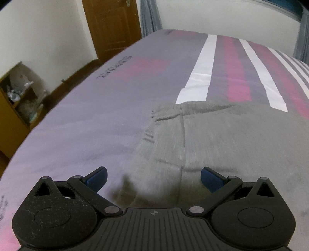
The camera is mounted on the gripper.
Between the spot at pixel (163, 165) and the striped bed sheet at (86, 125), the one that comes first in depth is the spot at pixel (163, 165).
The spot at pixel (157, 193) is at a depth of 159 millimetres.
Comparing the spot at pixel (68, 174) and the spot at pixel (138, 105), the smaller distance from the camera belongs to the spot at pixel (68, 174).
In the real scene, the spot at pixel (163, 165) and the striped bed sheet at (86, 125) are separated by 164 millimetres, point to point.
